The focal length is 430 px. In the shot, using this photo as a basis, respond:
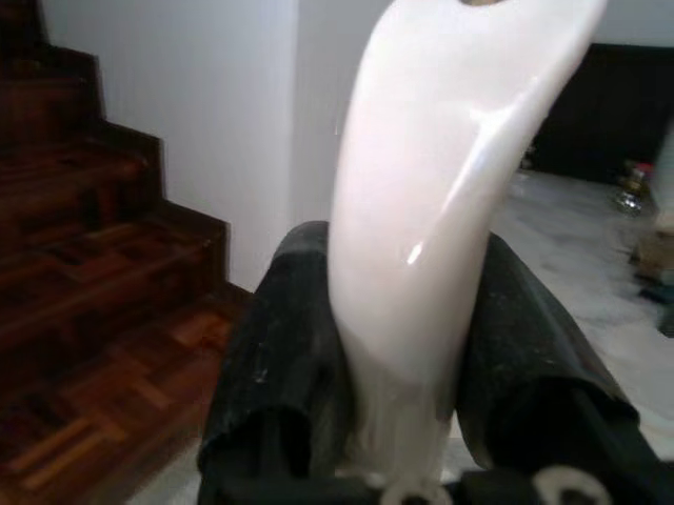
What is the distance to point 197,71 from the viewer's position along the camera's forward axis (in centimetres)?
90.0

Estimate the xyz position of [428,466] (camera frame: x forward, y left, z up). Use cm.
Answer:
(7.1, -1.5, -3.7)

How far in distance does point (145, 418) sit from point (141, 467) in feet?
0.275

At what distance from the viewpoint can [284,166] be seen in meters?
0.868

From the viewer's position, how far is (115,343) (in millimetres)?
909

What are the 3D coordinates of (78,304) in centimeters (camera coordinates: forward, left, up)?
(81.8, 50.0, -11.1)

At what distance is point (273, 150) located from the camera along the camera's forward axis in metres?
0.870

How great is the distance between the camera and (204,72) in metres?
0.891

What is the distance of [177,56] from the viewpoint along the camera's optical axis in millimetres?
911

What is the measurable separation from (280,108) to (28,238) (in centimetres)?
61.0

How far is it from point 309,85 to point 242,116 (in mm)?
151

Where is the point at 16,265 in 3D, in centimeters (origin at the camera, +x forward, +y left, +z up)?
(87.5, 66.3, -3.9)

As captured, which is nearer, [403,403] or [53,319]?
[403,403]

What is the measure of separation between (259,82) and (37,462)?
30.91 inches

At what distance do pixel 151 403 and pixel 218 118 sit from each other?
593 mm

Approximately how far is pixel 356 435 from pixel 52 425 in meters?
0.919

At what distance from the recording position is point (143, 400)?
817 millimetres

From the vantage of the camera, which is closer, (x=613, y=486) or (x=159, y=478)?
(x=613, y=486)

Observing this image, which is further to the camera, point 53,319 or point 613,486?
point 53,319

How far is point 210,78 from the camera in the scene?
889 mm

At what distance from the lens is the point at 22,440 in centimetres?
74.7
